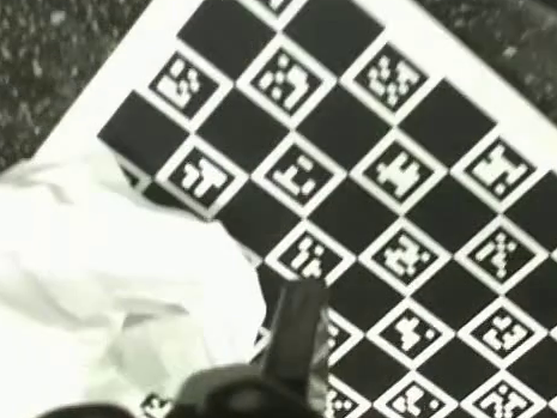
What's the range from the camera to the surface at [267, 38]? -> around 9.2 inches
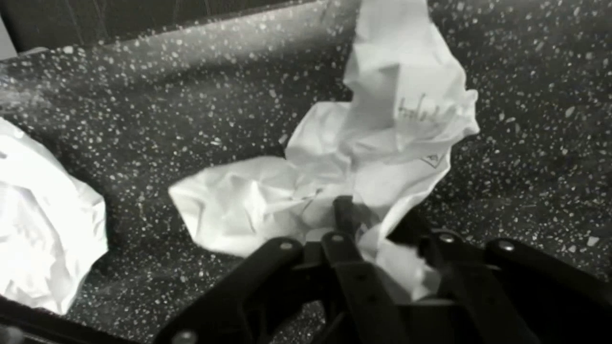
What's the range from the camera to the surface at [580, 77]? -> around 5.9 inches
